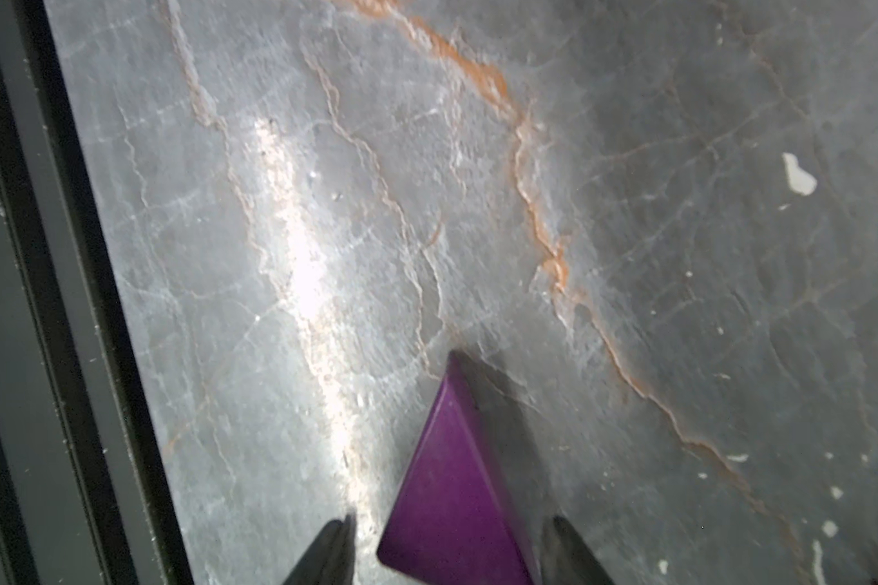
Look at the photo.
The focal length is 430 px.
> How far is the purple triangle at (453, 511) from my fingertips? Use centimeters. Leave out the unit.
0.5
